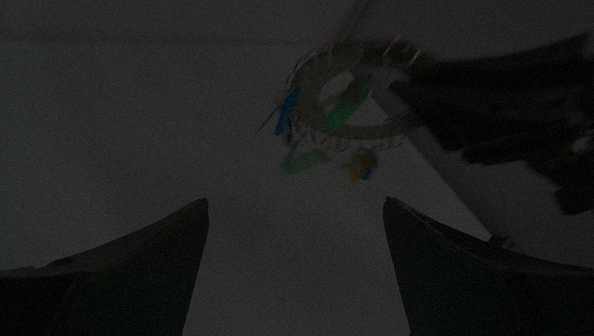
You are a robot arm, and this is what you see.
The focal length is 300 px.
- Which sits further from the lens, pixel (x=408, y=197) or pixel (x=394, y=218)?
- Pixel (x=408, y=197)
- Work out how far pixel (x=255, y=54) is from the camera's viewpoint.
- About 741 millimeters
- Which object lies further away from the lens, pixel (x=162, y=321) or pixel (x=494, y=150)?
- Pixel (x=494, y=150)
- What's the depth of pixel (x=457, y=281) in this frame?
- About 81 millimeters
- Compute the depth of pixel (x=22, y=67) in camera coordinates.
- About 452 millimeters
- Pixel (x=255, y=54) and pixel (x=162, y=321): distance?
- About 725 millimeters
